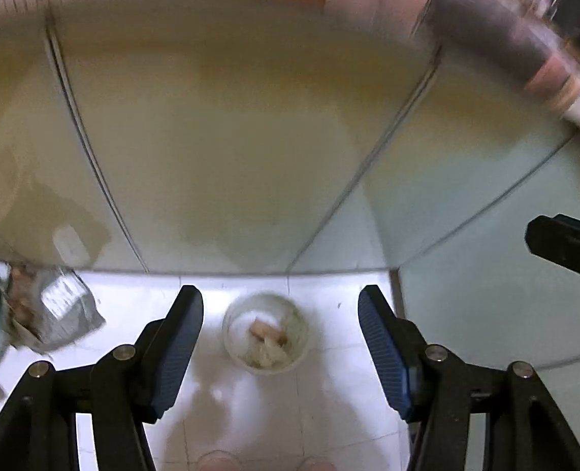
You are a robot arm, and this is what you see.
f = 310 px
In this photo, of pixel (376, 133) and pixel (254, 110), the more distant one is pixel (376, 133).
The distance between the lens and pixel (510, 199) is 46.9 cm.
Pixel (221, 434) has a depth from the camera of 61.3 cm.
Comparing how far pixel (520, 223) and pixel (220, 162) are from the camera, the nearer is pixel (220, 162).
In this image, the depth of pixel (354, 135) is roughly 31.6 cm.
